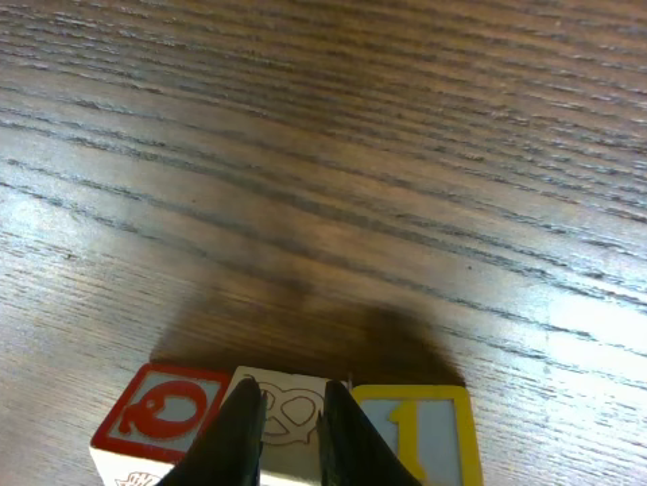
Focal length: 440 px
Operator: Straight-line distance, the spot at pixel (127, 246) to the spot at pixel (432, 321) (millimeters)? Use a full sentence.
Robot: The spot at pixel (432, 321) lies at a distance from the spot at pixel (127, 246) of about 77 millimeters.
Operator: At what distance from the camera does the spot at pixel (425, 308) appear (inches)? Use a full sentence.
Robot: The estimated depth of the spot at pixel (425, 308) from the camera is 4.0 inches.
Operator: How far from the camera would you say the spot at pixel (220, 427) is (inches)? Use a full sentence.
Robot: The range from the camera to the spot at pixel (220, 427) is 2.7 inches.
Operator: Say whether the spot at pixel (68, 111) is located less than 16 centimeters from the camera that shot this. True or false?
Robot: true
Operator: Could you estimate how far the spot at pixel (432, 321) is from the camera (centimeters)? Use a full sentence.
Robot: The estimated depth of the spot at pixel (432, 321) from the camera is 10.4 centimeters.
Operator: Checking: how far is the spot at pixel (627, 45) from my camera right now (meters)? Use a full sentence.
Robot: The estimated depth of the spot at pixel (627, 45) from the camera is 0.072 meters.
